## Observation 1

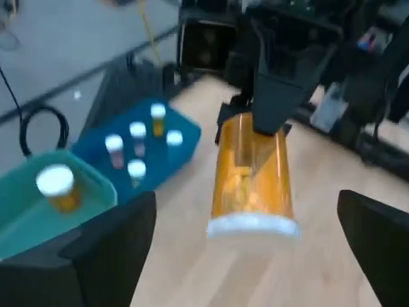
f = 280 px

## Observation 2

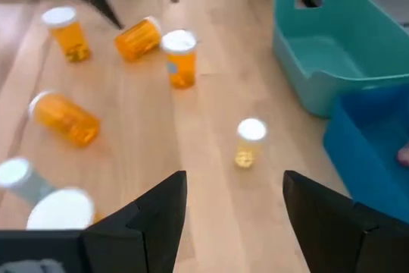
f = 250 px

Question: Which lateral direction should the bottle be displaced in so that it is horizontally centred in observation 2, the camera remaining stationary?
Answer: right

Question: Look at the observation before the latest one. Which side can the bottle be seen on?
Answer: left

